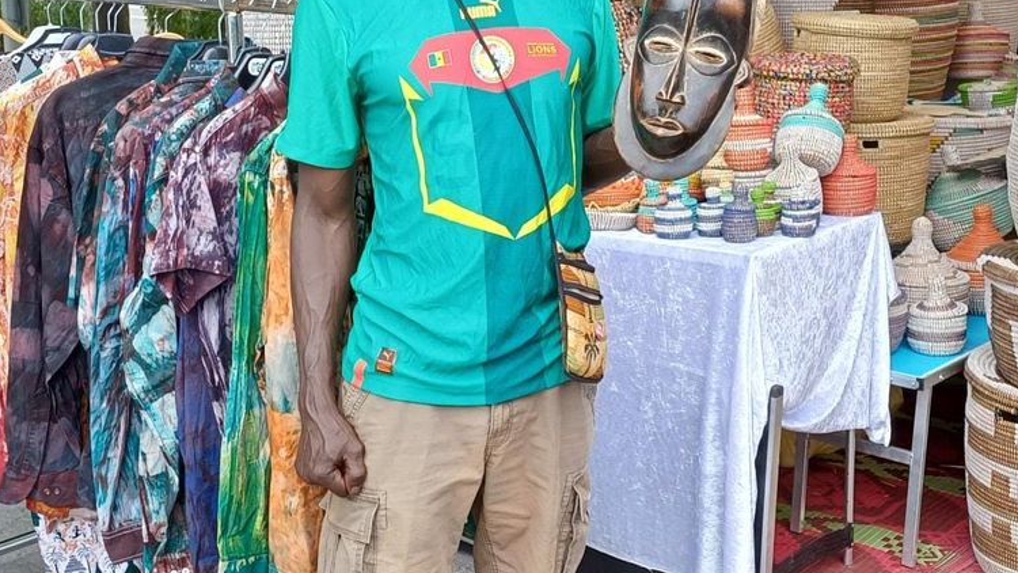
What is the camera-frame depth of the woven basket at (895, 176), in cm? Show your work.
Edge pixels: (857, 123), (900, 248)
Physical span across the view ≈ 36.6 cm
Span in pixels = √((900 - 857)² + (248 - 123)²) = 132 px
Focal length ≈ 1330 px
Distance = focal length · physical span / span in pixels = 1330 · 36.6 / 132 = 368.8 cm
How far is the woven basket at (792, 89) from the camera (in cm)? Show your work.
Edge pixels: (752, 89), (854, 89)
Physical span across the view ≈ 26.2 cm
Span in pixels = 854 - 752 = 102 px
Distance = focal length · physical span / span in pixels = 1330 · 26.2 / 102 = 341.6 cm
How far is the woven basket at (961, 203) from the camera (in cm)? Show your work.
Edge pixels: (925, 210), (1011, 210)
Physical span across the view ≈ 25.7 cm
Span in pixels = 1011 - 925 = 86 px
Distance = focal length · physical span / span in pixels = 1330 · 25.7 / 86 = 397.5 cm
